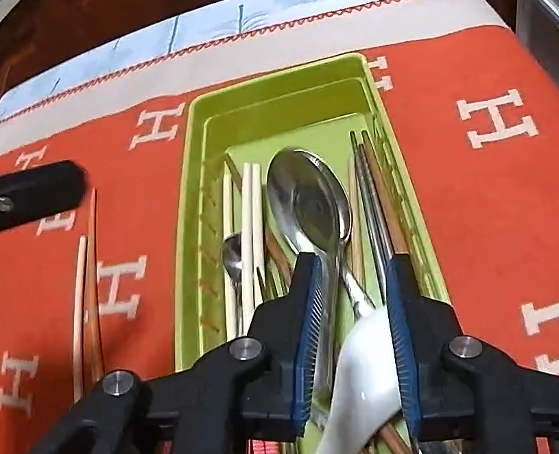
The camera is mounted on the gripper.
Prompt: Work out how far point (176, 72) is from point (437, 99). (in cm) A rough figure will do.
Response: 25 cm.

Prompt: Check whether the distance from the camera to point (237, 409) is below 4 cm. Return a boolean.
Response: False

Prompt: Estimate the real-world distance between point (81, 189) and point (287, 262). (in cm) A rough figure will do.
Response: 12 cm.

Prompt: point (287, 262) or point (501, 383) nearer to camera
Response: Point (501, 383).

